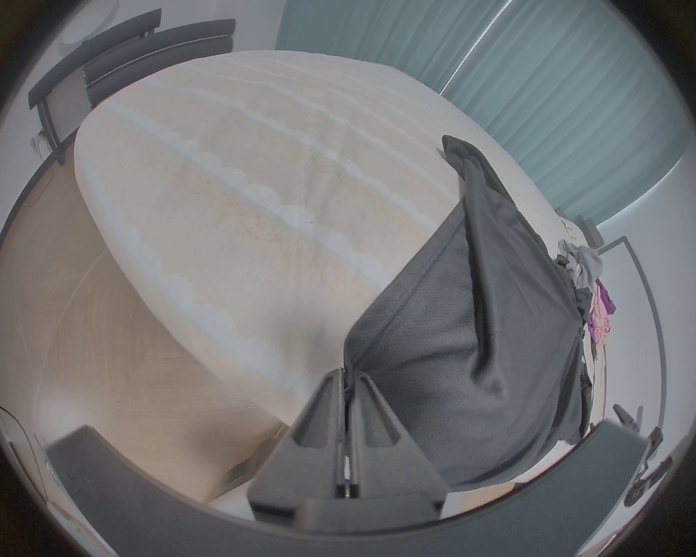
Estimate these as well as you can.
- Need depth of the surface at (223, 239) from the camera. Report lengths in meters. Answer in a sentence.
- Along the camera's viewing axis, the surface at (223, 239) is 0.093 meters out.
- Estimate depth: the surface at (347, 208). Report lengths in meters. Answer in a sentence.
- The depth at the surface at (347, 208) is 0.128 meters.
- Estimate how far from the lens the surface at (291, 387) is. Report lengths in meters. Answer in a sentence.
- In this image, the depth of the surface at (291, 387) is roughly 0.083 meters.
- Compute the depth of the surface at (462, 209) in camera coordinates. Report lengths in meters. Answer in a sentence.
- Relative to the camera, the surface at (462, 209) sits at a depth of 0.182 meters.
